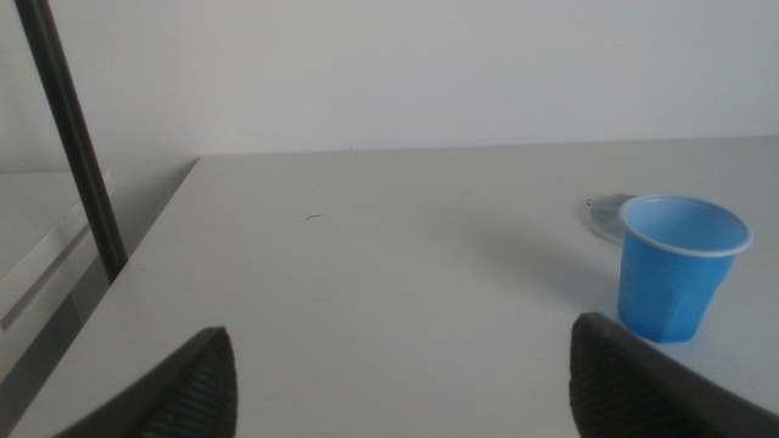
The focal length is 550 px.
Figure out whether the cup near (676, 268) lies left or right of the hand.
right

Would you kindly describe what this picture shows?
A blue cup stands on a pale table in front of a shiny grey object, with a dark pole at the left and two dark gripper fingers at the bottom edge.

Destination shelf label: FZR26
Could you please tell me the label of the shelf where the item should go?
FZR26

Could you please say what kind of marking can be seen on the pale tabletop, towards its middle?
A small dark squiggly line

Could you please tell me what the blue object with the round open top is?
A cup

